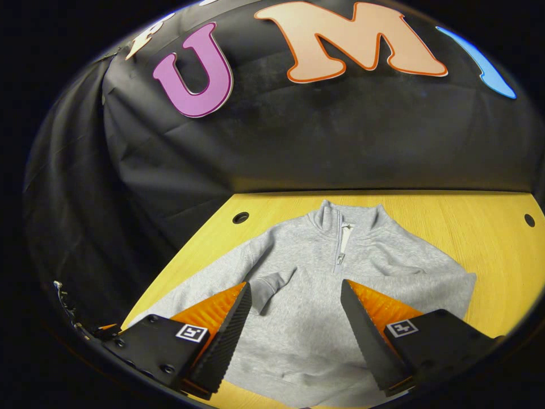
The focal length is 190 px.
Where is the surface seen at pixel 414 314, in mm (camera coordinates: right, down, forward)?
(81, 75, 63)

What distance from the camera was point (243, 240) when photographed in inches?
18.07

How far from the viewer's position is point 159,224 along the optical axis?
0.746 meters

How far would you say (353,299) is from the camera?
4.18 inches

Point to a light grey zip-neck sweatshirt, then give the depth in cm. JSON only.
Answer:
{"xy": [305, 318], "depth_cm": 22.5}

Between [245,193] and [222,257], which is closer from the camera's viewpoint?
[222,257]

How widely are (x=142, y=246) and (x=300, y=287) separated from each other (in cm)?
92.4

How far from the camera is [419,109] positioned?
0.788ft

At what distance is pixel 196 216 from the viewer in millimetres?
731

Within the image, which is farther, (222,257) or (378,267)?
(222,257)

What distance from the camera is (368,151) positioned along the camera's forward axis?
36.9cm

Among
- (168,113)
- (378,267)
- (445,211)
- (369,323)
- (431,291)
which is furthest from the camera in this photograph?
(168,113)

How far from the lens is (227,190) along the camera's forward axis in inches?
25.99

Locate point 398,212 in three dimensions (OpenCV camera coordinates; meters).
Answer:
(0.286, 0.018, 0.342)

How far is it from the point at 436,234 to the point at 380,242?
0.447ft

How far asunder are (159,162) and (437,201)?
874 mm

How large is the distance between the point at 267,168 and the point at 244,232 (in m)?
0.218

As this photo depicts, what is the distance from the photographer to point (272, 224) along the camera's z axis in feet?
1.564

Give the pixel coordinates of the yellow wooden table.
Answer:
(476, 233)
